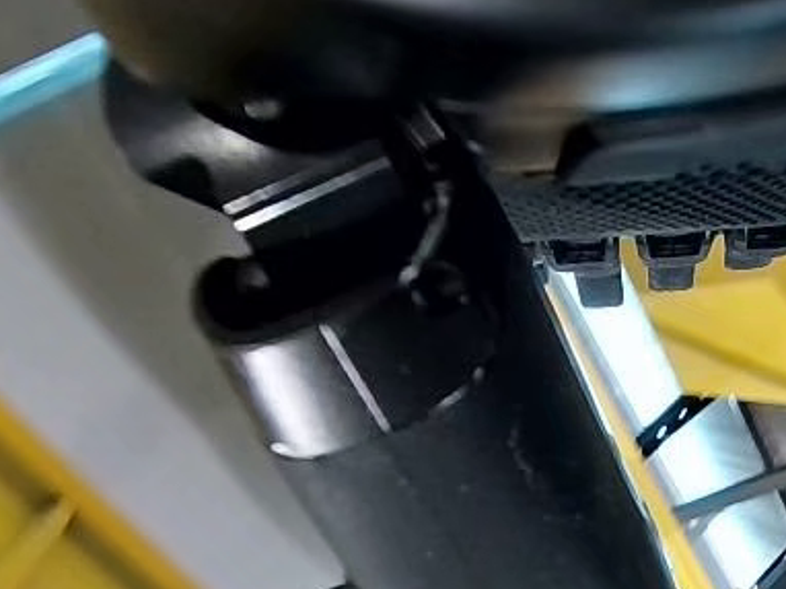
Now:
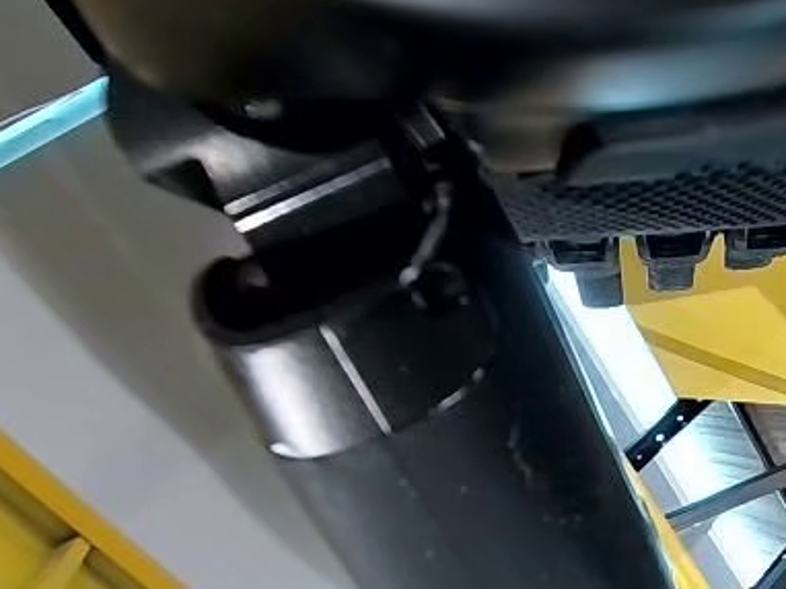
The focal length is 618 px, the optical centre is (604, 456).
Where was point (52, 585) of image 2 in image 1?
[31, 550]
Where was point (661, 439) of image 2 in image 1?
[661, 436]
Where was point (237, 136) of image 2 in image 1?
on the gripper
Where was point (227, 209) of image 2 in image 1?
on the gripper
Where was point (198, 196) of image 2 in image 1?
on the gripper
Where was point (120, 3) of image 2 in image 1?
on the gripper
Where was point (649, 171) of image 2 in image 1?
on the gripper
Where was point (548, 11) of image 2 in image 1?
on the gripper
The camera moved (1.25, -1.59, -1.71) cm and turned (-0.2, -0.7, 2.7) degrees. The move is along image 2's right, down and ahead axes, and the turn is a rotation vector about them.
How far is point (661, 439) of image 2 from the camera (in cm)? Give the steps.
Match in image 1: (661, 436)
Lens distortion: small
With the camera's turn undone = (661, 436) rotated by (0.2, 0.7, -2.7) degrees = (668, 431)
Parallax in y = 431 - 439 = -8 px, too small to triangulate
Estimated depth ≈ 111.5 cm
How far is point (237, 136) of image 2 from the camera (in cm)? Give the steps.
Match in image 1: it moves with the camera, so can't triangulate
Estimated depth ≈ 5.5 cm
